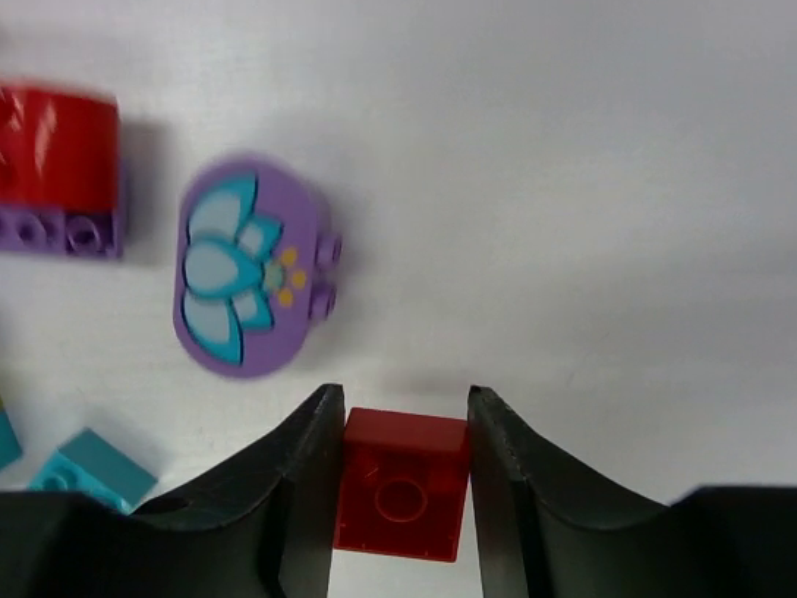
(1) Which way, left or right in the camera's view, would the little teal brick near [90, 466] move if kicked on the side turned toward the small square red plastic brick near [405, 478]?
A. left
B. right
Solution: A.
(2) Interpolating halfway from the small square red plastic brick near [405, 478] toward the little teal brick near [90, 466], is the new point to the right or left of where you started?
A. left
B. right
Solution: A.
